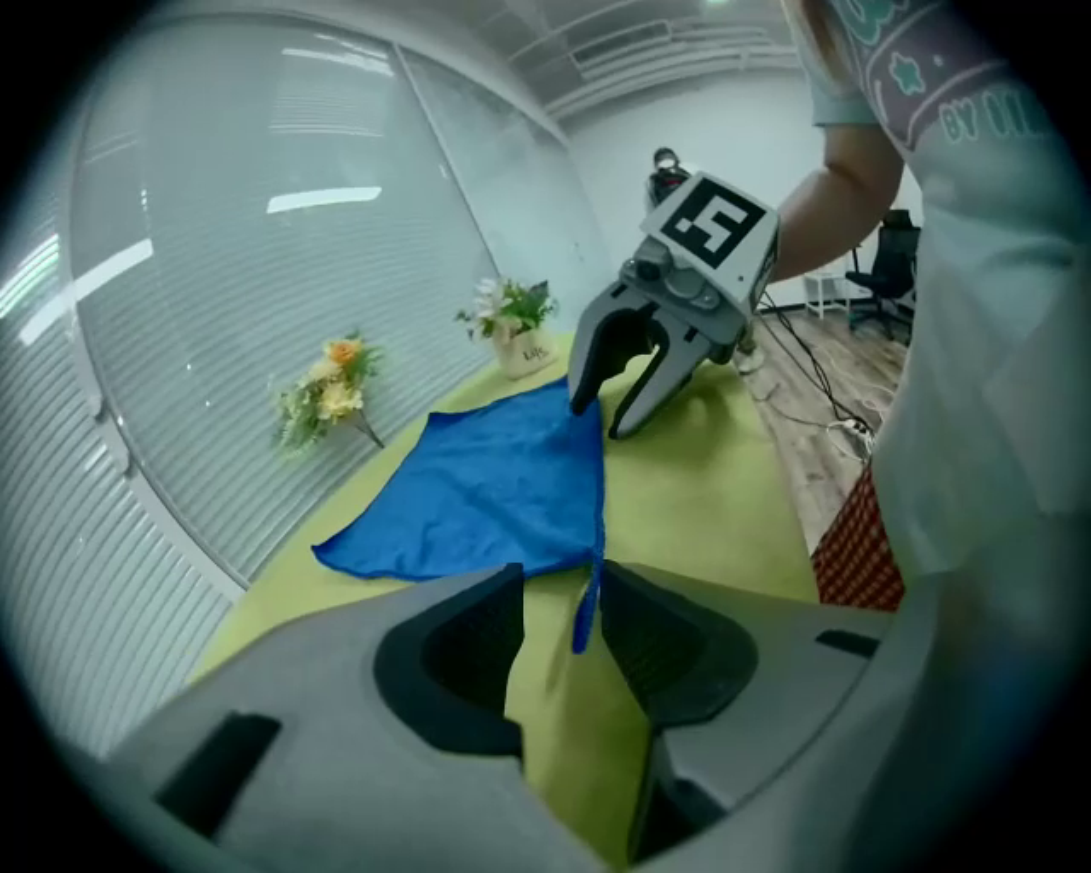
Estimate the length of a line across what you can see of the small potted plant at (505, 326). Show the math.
True span ≈ 16.4 cm
Endpoints: (504, 370), (507, 280)
Span in the image = √((507 − 504)² + (370 − 280)²) = 90 px
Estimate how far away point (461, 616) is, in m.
0.06
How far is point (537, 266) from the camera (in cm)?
111.3
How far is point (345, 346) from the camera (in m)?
0.34
